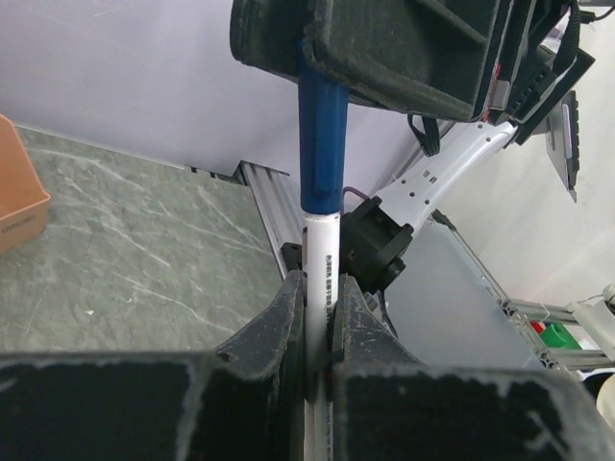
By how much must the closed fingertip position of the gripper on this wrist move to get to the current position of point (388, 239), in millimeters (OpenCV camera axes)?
(78, -9, 280)

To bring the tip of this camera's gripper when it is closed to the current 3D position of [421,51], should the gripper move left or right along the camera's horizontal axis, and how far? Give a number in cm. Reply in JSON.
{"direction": "right", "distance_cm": 2.0}

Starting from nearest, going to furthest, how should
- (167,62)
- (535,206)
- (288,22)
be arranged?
(288,22), (167,62), (535,206)

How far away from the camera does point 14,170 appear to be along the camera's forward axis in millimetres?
384

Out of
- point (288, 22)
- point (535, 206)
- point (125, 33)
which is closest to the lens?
point (288, 22)

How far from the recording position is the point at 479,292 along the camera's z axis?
79.6cm

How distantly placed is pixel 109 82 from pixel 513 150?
1115 mm

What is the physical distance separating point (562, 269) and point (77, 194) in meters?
2.303

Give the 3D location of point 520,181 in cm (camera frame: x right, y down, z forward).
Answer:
(73.0, -16.7, 136.0)

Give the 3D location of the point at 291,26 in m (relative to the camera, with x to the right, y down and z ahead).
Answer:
(-0.003, -0.043, 0.088)

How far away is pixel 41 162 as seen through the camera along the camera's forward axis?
18.68 inches

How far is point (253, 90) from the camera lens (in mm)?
611

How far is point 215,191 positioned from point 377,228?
26.5 centimetres

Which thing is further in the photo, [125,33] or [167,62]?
[167,62]

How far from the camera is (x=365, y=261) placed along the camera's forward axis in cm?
42.7

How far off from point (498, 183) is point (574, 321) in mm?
555

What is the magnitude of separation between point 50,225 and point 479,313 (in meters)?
0.661

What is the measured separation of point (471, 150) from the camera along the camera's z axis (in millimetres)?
452

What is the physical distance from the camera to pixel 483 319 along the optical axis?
723mm

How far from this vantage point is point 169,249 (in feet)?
1.547

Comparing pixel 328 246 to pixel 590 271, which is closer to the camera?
pixel 328 246

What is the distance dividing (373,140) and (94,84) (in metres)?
0.435

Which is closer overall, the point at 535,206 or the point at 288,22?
the point at 288,22

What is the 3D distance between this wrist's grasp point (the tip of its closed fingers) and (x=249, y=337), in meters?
0.064

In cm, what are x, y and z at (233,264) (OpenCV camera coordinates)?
(-8.7, 4.1, 50.3)

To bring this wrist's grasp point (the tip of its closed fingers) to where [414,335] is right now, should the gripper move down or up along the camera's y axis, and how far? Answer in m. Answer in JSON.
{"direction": "down", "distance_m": 0.132}

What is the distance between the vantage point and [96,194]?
47.9 centimetres
